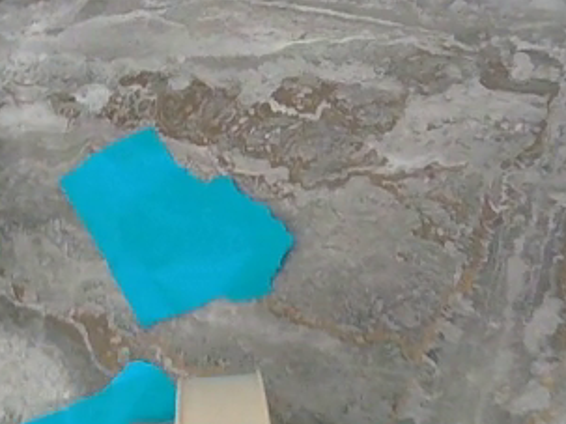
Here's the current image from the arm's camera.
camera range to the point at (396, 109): 0.262 m
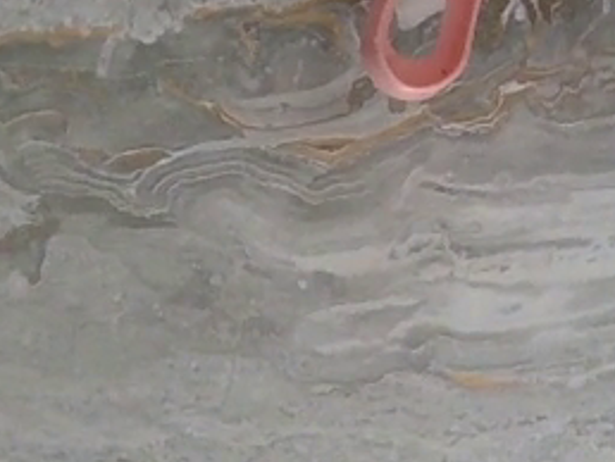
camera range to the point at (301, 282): 0.265 m
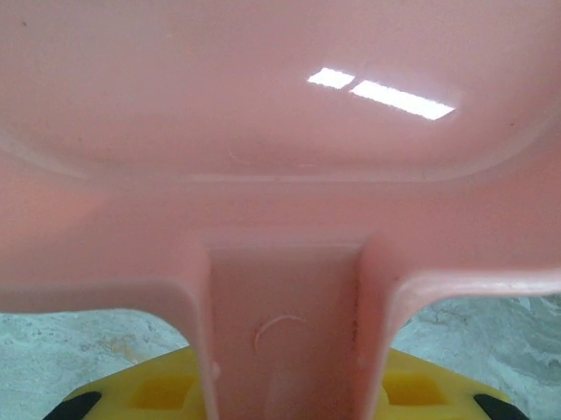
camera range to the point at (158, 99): 0.072 m
